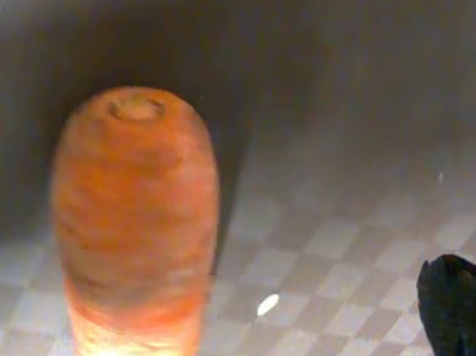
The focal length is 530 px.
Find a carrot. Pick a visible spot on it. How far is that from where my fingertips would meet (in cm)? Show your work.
Where the fingertips would meet: pixel (163, 287), depth ≈ 9.5 cm
Carrot: pixel (135, 188), depth ≈ 8.9 cm
Forward = object depth - fingertip depth = 8.9 - 9.5 = -0.6 cm
Right of the fingertips ≈ -0.5 cm
Down from the fingertips ≈ -1.9 cm
Distance = √(forward² + right² + down²) = √((-0.6)² + (-0.5)² + (-1.9)²) = 2.1 cm
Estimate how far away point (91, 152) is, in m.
0.091
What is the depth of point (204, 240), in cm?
9.9
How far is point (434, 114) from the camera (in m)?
0.123
